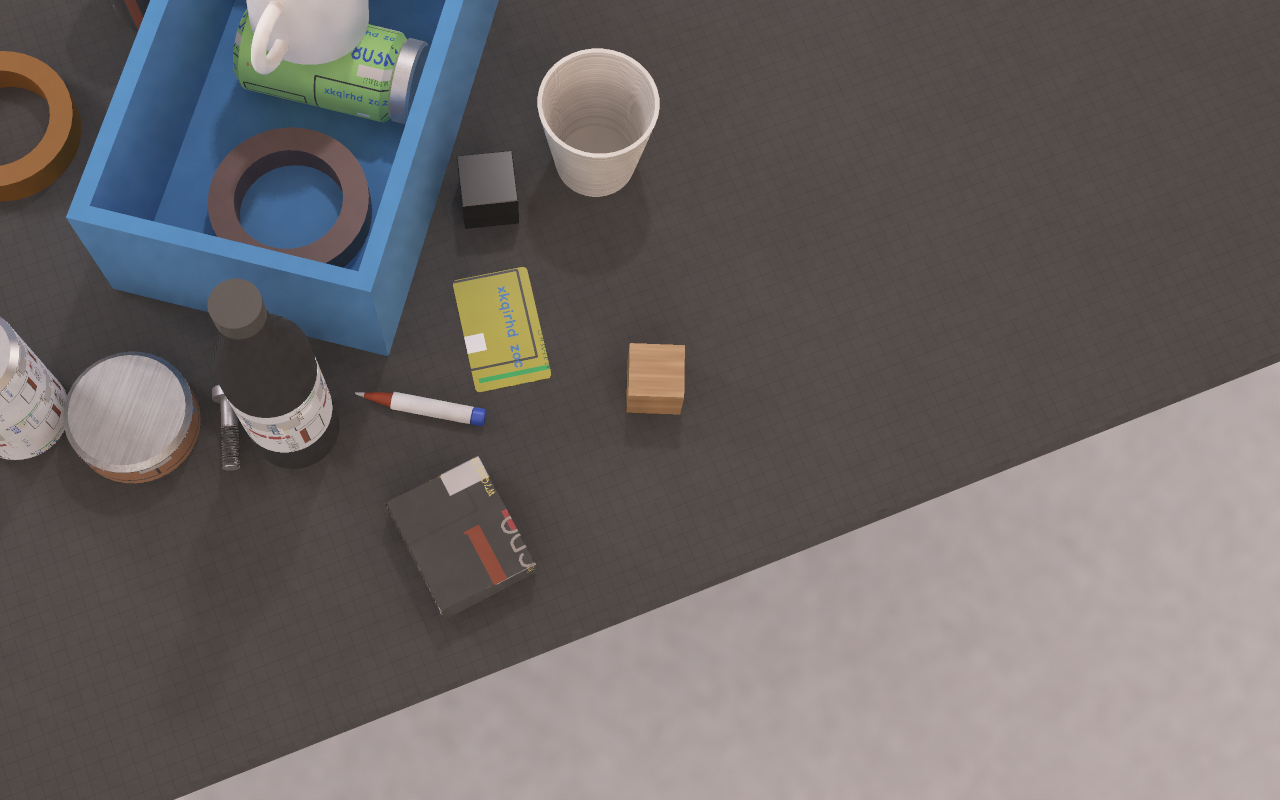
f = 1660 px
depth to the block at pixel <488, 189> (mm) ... 1162
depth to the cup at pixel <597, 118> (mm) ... 1213
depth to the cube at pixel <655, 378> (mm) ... 1126
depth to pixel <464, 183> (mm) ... 1163
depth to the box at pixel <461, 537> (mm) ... 1095
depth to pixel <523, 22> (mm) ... 1250
